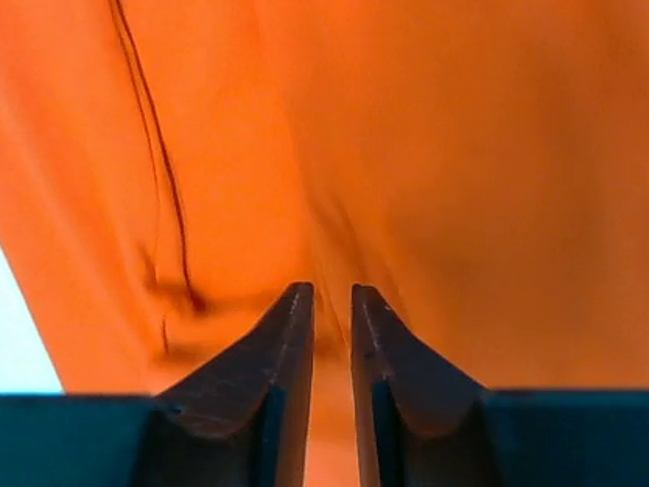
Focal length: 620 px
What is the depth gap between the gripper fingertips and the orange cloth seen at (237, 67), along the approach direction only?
62 millimetres
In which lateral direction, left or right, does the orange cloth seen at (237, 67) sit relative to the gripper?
left
